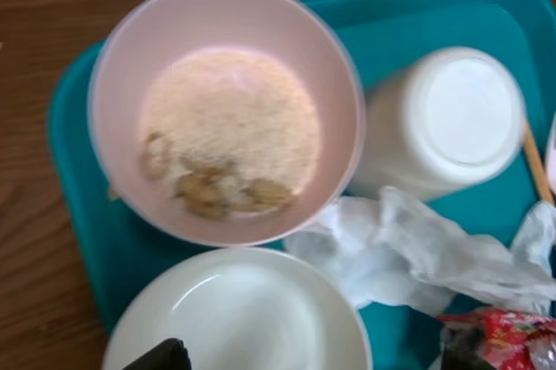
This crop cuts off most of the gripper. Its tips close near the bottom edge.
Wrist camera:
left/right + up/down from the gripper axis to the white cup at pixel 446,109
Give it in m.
Right by 0.05m, up by 0.04m
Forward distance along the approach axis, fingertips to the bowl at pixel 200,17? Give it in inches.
Approx. 6in
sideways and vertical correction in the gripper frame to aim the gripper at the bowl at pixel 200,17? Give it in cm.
Left by 5cm, up by 7cm
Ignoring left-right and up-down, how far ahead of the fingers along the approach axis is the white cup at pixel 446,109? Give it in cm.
Approx. 10cm
